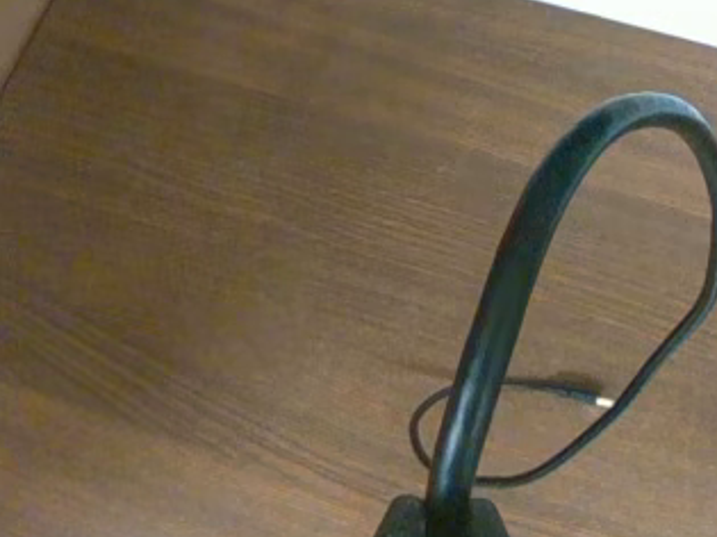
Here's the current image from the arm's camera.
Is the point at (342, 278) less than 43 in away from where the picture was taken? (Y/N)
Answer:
Y
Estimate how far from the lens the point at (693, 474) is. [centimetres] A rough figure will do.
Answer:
47 cm, roughly.
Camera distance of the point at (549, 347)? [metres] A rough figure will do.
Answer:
Close to 0.52 m.
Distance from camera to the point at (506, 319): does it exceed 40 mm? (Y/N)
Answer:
Y
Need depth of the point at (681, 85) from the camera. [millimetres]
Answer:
Looks like 564 mm.
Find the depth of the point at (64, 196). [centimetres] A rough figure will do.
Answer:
Somewhere near 62 cm.
